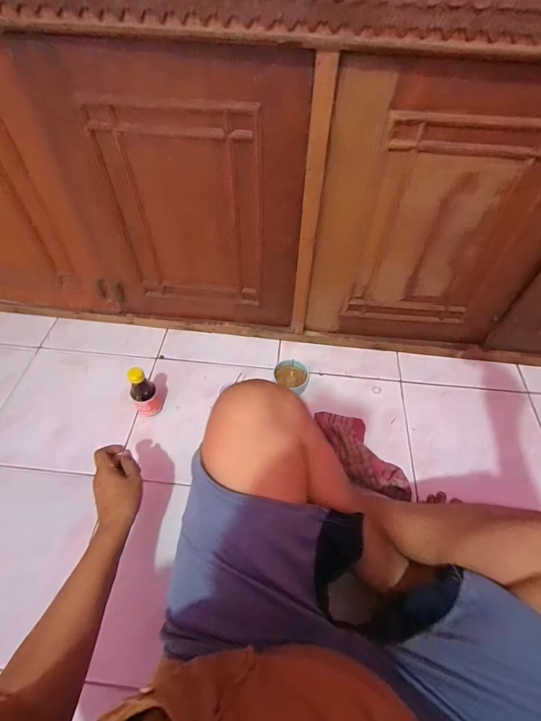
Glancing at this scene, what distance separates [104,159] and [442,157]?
1.886 ft

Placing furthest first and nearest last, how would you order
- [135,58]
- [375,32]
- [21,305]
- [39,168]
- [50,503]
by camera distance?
[21,305] → [50,503] → [39,168] → [135,58] → [375,32]

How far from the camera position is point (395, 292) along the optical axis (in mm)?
817

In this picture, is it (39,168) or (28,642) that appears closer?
(28,642)

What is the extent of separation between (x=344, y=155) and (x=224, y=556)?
61.3 centimetres

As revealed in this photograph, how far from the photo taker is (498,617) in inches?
15.35

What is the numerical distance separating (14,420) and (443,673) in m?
0.93

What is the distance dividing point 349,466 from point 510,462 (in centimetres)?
35.5

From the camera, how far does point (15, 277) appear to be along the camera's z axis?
94.3cm

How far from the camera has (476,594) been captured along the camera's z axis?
1.349ft

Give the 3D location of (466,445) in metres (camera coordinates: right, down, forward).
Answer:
(0.421, 0.181, 0.784)

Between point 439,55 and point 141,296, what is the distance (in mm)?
735

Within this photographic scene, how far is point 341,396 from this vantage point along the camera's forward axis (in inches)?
33.75

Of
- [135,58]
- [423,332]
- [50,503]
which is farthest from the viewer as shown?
[423,332]

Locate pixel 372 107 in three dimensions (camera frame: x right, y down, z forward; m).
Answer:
(0.150, -0.373, 0.539)

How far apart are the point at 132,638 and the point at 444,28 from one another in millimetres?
965

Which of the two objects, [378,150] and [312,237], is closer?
[378,150]

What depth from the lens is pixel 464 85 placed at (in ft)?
1.65

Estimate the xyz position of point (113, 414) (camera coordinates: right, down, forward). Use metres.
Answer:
(-0.394, 0.135, 0.918)

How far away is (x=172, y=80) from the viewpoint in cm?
54.5

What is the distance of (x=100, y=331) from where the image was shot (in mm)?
1021

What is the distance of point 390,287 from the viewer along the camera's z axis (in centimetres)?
80.7

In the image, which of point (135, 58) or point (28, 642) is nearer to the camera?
point (28, 642)
